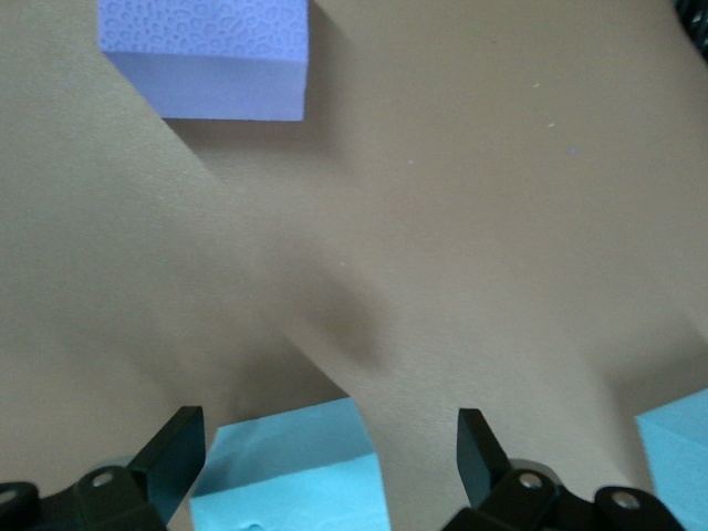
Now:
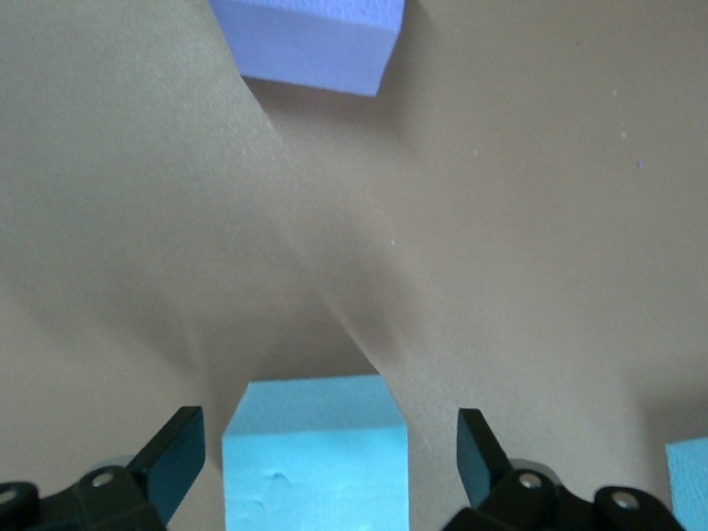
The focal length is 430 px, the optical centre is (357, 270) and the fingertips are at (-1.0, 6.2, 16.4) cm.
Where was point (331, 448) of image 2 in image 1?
[305, 487]
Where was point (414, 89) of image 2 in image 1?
[340, 108]
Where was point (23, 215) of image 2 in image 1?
out of view
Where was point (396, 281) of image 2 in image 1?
[352, 301]
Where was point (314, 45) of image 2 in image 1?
[227, 83]
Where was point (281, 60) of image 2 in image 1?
[197, 99]
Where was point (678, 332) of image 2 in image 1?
[631, 306]
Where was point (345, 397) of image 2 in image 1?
[316, 429]
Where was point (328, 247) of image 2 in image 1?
[277, 278]
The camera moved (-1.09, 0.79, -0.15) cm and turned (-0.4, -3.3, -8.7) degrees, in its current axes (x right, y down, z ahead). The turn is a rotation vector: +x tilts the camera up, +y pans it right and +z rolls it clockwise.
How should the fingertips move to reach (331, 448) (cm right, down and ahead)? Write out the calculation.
Same point in image 1: (305, 487)
Lens distortion: small
Without the rotation = (305, 487) rotated by (0.4, 3.3, 8.7) degrees = (298, 473)
Disparity in x = 298 − 331 = -33 px
Pixels from centre = 298 − 357 = -59 px
Depth = (focal length × move right − pixels from centre × move ahead) ÷ disparity = (430 × (-1.09) − (-59) × (-0.15)) ÷ (-33) = (-468.7 − 8.85) ÷ (-33) = -477.55 ÷ (-33) = 14.5 cm
Right of the camera = (x − centre x) × depth ÷ focal length = (331 − 357) × 14.5 ÷ 430 = -0.9 cm
Down from the camera = (y − centre y) × depth ÷ focal length = (448 − 270) × 14.5 ÷ 430 = 6.0 cm
Offset = (right, down, depth) − fingertips = (-0.9, 6.0, 14.5) − (-1.0, 6.2, 16.4) = (0.1, -0.2, -1.9) cm
Between the fingers? yes
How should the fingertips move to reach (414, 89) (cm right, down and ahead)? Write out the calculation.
Same point in image 1: (340, 108)
Lens distortion: small
Without the rotation = (340, 108) rotated by (0.4, 3.3, 8.7) degrees = (390, 106)
Disparity in x = 390 − 414 = -24 px
Pixels from centre = 390 − 357 = 33 px
Depth = (focal length × move right − pixels from centre × move ahead) ÷ disparity = (430 × (-1.09) − 33 × (-0.15)) ÷ (-24) = (-468.7 − (-4.95)) ÷ (-24) = -463.75 ÷ (-24) = 19.3 cm
Right of the camera = (x − centre x) × depth ÷ focal length = (414 − 357) × 19.3 ÷ 430 = 2.6 cm
Down from the camera = (y − centre y) × depth ÷ focal length = (89 − 270) × 19.3 ÷ 430 = -8.1 cm
Offset = (right, down, depth) − fingertips = (2.6, -8.1, 19.3) − (-1.0, 6.2, 16.4) = (3.6, -14.3, 2.9) cm
Between the fingers? no
